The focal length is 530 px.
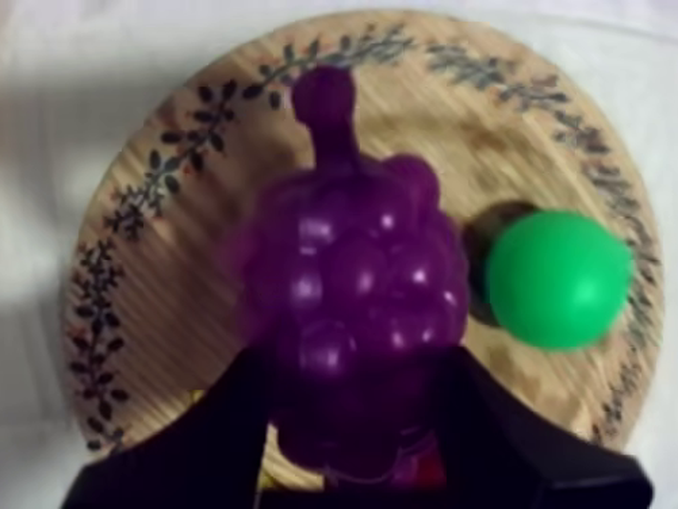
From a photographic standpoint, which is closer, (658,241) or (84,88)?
(84,88)

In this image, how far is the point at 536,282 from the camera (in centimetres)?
21.1

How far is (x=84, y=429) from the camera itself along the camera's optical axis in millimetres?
211

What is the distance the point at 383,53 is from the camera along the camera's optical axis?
22.6 centimetres

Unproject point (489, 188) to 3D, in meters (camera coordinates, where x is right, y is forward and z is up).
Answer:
(0.075, 0.253, 0.033)

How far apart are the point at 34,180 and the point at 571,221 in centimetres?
24.2

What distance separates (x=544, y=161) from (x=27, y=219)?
0.254m

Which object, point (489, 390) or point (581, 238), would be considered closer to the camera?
point (489, 390)

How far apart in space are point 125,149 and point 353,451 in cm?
15.7

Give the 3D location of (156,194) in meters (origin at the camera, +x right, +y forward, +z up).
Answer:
(-0.077, 0.211, 0.026)

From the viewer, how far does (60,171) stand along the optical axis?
0.687ft

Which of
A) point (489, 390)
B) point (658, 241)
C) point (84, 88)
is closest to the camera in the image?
point (489, 390)

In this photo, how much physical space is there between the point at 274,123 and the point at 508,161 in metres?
0.117

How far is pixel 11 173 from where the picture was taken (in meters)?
0.204

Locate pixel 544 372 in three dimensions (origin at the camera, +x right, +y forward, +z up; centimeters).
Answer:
(11.5, 27.2, -6.6)

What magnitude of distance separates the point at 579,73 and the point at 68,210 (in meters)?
0.276

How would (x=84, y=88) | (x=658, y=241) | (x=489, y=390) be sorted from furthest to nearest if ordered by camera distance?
(x=658, y=241)
(x=84, y=88)
(x=489, y=390)

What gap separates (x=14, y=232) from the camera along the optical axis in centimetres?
20.7

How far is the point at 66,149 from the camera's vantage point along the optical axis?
20.9 cm

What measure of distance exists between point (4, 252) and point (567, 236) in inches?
9.95

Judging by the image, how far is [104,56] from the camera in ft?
0.683

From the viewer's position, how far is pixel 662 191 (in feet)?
0.938

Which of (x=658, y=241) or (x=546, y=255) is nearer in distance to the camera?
(x=546, y=255)
